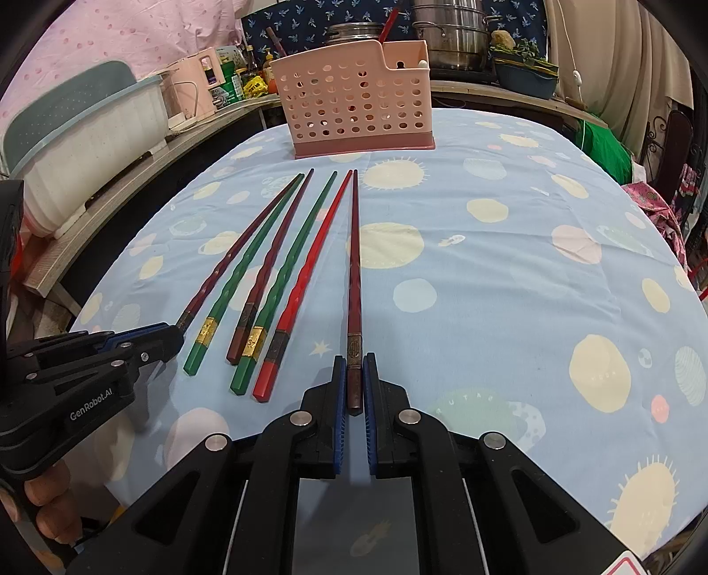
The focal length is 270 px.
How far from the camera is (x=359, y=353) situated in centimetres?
13.3

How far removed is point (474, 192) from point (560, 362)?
0.165 m

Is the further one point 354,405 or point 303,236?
point 303,236

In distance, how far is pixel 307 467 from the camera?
61mm

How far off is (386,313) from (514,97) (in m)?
0.804

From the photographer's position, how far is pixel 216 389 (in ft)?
0.433

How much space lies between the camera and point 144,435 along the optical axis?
0.114m

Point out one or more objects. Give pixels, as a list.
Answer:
- red stick [389, 26]

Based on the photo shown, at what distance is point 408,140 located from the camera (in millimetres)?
289

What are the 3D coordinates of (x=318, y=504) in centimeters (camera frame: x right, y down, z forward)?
(-1.6, 8.7, 9.0)

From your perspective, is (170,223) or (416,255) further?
(170,223)

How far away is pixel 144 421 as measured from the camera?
120 mm

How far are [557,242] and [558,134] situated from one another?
422mm

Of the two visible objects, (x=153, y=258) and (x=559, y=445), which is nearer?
(x=559, y=445)

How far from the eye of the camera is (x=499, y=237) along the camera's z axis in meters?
0.174

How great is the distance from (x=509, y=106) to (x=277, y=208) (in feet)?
2.706

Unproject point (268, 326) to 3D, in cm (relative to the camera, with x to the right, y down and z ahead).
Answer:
(-5.1, 1.7, 15.4)

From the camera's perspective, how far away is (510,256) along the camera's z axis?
161 mm
